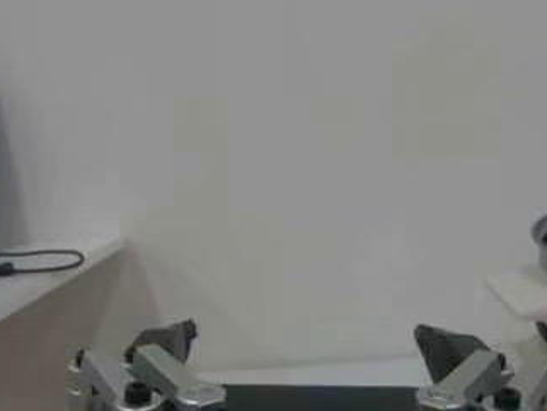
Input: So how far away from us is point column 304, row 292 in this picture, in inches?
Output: 29.9 inches
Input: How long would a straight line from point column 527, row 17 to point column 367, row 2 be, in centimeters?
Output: 19.5 centimeters
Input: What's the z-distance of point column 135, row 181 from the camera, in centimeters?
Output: 78.2 centimeters
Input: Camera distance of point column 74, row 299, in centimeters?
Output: 82.0 centimeters
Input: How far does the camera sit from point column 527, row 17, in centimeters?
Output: 66.8 centimeters
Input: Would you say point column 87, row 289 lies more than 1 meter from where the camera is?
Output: No
